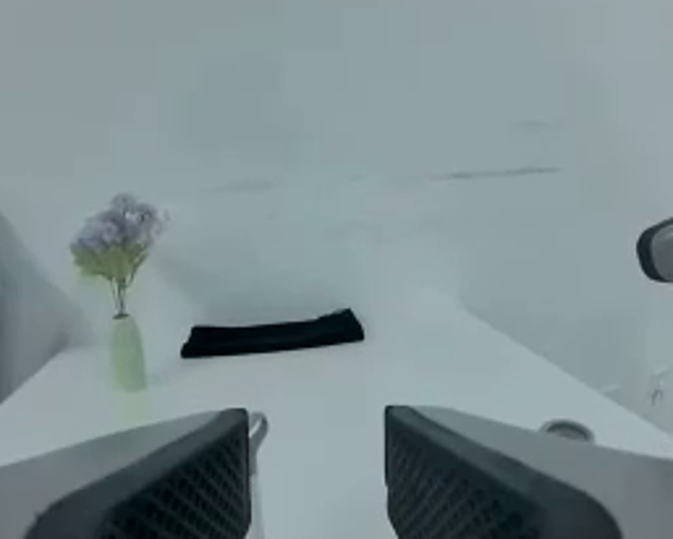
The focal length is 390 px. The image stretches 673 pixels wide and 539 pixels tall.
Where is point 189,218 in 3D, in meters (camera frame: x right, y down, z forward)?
(-0.303, -0.102, 0.779)

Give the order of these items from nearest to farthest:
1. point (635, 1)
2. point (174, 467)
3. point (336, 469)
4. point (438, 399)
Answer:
point (174, 467), point (336, 469), point (438, 399), point (635, 1)

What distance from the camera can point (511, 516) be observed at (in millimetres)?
69

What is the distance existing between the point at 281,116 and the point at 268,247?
10.88 inches

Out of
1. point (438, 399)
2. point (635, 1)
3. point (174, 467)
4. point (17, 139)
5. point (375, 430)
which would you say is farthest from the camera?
point (635, 1)

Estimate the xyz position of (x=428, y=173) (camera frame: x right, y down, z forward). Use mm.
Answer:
(205, -209, 847)

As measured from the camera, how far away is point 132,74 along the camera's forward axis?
692 mm

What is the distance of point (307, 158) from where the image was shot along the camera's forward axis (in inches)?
31.27

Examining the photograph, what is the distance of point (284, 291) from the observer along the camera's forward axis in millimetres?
848

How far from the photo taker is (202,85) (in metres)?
0.724

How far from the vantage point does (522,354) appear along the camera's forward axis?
66.9 centimetres

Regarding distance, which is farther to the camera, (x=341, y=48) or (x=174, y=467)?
(x=341, y=48)

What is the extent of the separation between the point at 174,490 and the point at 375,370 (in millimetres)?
614

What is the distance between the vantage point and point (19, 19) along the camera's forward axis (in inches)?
24.07

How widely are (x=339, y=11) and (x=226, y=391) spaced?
780 millimetres

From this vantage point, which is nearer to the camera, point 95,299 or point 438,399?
point 438,399

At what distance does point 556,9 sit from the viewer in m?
0.814

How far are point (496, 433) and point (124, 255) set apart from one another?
611 millimetres

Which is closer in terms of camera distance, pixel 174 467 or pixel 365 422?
pixel 174 467

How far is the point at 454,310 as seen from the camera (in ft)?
3.011

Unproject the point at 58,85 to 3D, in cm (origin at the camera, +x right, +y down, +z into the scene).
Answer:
(-58.9, -37.7, 66.7)

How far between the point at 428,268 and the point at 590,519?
85.5cm

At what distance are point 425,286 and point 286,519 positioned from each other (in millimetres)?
626
